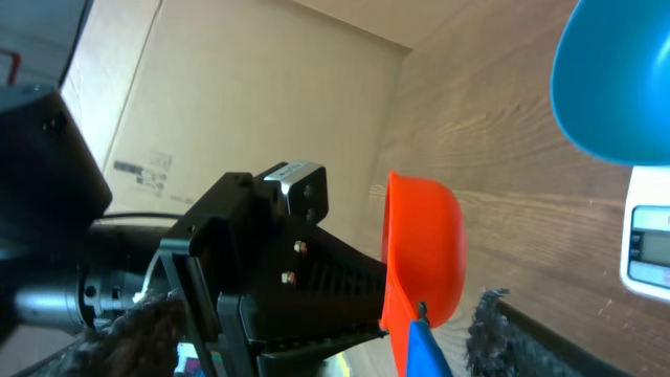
- Turning the picture 90 degrees anticlockwise into portrait, which half would hold the blue bowl located at (610, 78), the bottom or top?
- Top.
- To protect a centred gripper from the white scale located at (645, 239), on which side should a bumper pad go, right or left?
- Right.
- To spot the white scale located at (645, 239) near the end of an edge-to-edge sweep of the photo, should the sweep begin at the left or right edge?
- Left.
